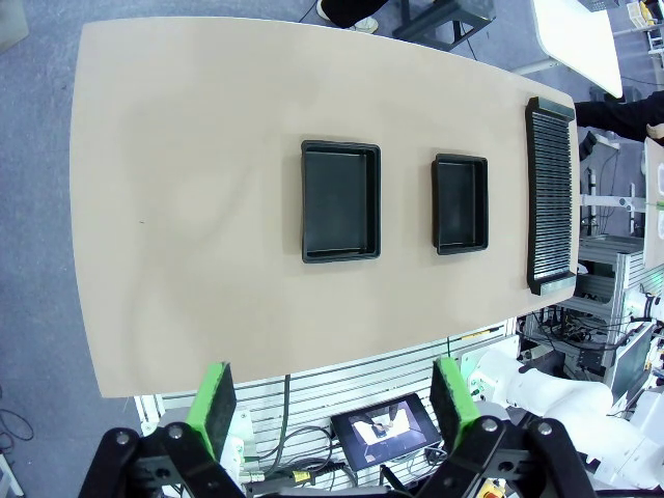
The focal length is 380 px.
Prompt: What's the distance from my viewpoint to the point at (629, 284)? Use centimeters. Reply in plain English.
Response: The distance from the camera to the point at (629, 284) is 148 cm.

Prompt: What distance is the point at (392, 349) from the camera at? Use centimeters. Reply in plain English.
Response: From the viewpoint of this photo, the point at (392, 349) is 70 cm away.

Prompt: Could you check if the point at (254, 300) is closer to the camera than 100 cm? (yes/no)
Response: yes

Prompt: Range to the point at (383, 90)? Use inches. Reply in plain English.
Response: From the viewpoint of this photo, the point at (383, 90) is 24 in away.

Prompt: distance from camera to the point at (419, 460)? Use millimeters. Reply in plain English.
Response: The camera is separated from the point at (419, 460) by 972 mm.

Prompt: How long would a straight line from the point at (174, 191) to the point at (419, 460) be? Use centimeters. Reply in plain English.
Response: A straight line from the point at (174, 191) to the point at (419, 460) would be 97 cm long.

